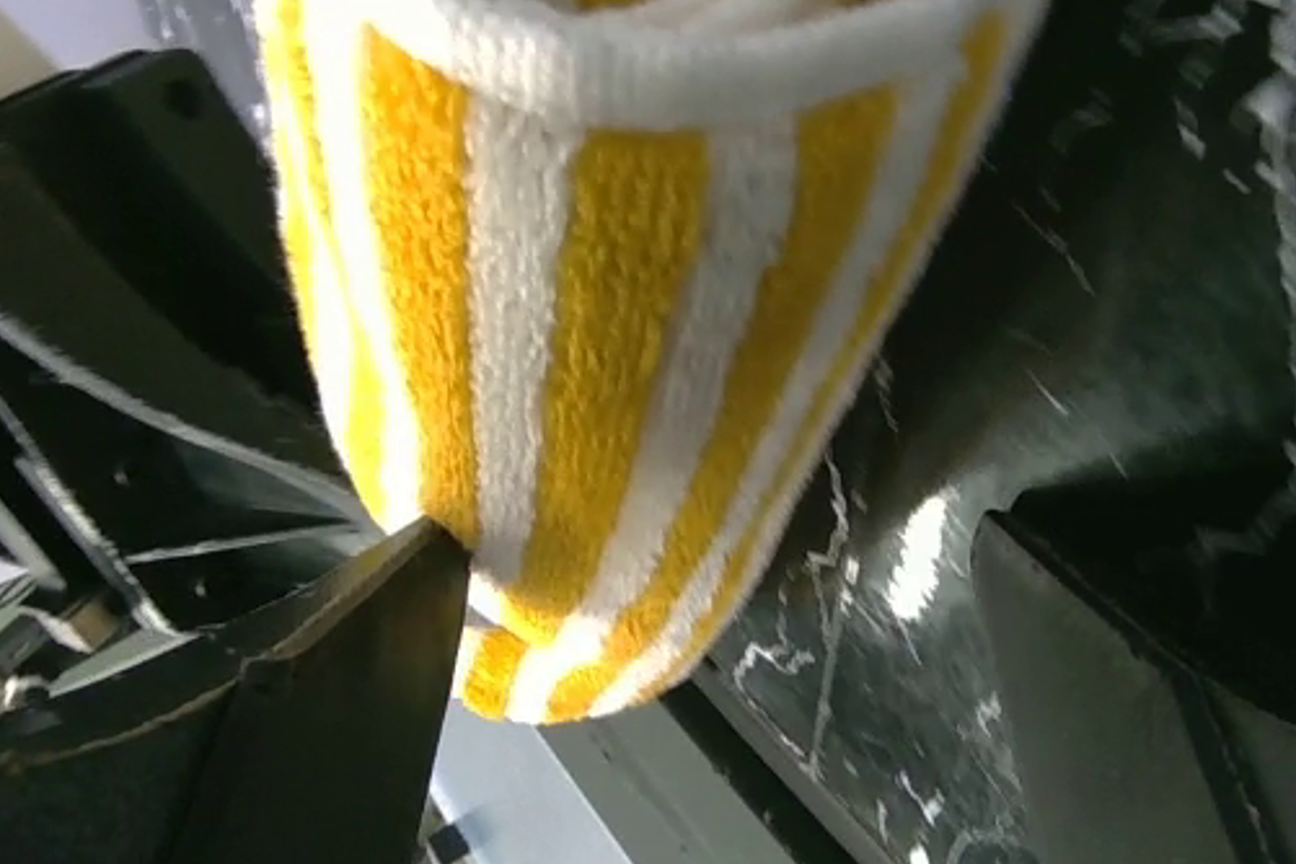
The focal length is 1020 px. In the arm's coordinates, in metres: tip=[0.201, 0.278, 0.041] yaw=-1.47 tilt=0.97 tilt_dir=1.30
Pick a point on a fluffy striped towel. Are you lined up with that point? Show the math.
Fluffy striped towel: at (645, 53)
Going straight down, the gripper lands at: (720, 533)
Gap right in the picture ≈ 0.021 m (as if seen from straight overhead; perspective puts the point's pixel left of the landing spot)
Gap up in the picture ≈ 0.075 m
Picture right, in the arm's axes = (cos(yaw), sin(yaw)) = (cos(-1.47), sin(-1.47)) = (0.101, -0.995)
Picture up, in the arm's axes = (-sin(yaw), cos(yaw)) = (0.995, 0.101)
Move = gap right × picture right + gap up × picture up = 0.021 × (0.101, -0.995) + 0.075 × (0.995, 0.101) = (0.077, -0.013) m
Target = tip + move = (0.201, 0.278) + (0.077, -0.013) = (0.278, 0.265) m
Distance to move = √(0.077² + (-0.013)²) = 0.078 m
Lined up (within 0.02 m)? 0.078 ≥ 0.02, so no
